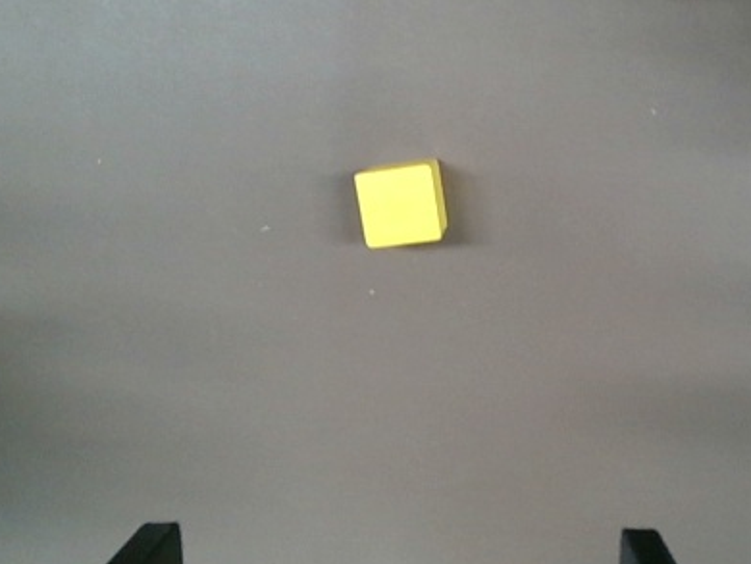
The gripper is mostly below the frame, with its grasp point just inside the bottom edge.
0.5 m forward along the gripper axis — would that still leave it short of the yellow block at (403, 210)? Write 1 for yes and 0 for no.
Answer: 0
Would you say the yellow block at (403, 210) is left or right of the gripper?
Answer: left
